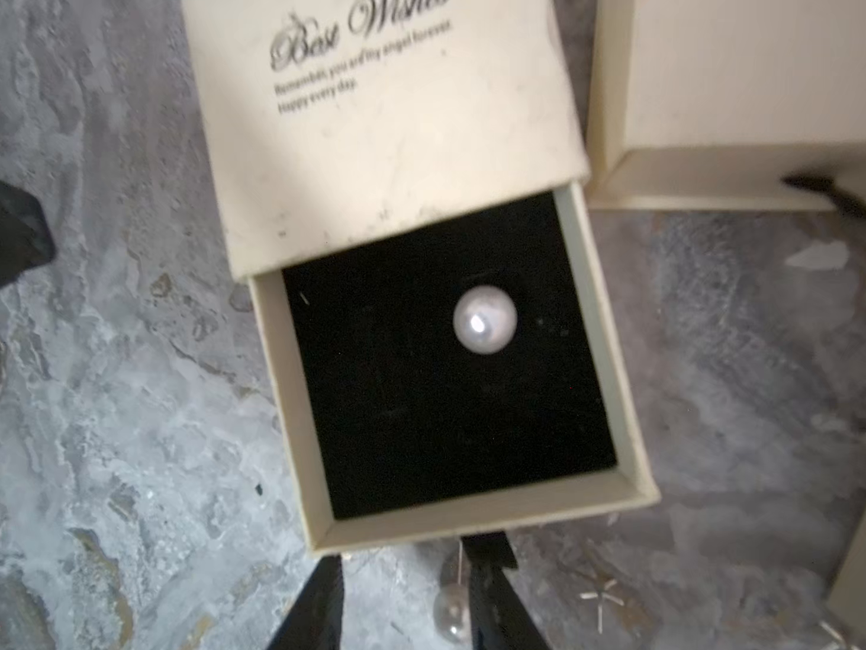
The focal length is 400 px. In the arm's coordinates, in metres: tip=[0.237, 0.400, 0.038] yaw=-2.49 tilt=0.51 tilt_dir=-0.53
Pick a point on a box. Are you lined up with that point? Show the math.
Box: at (742, 92)
Spot straight below the gripper: (429, 532)
Gap right in the picture ≈ 0.061 m
Gap up in the picture ≈ 0.093 m
Picture right, in the arm's axes = (cos(yaw), sin(yaw)) = (cos(-2.49), sin(-2.49)) = (-0.795, -0.606)
Picture up, in the arm's axes = (-sin(yaw), cos(yaw)) = (0.606, -0.795)
Move = gap right × picture right + gap up × picture up = 0.061 × (-0.795, -0.606) + 0.093 × (0.606, -0.795) = (0.008, -0.111) m
New position = tip + move = (0.237, 0.400) + (0.008, -0.111) = (0.245, 0.289) m
Length of the move = √(0.008² + (-0.111)²) = 0.111 m
Lined up (within 0.02 m)? 0.111 ≥ 0.02, so no
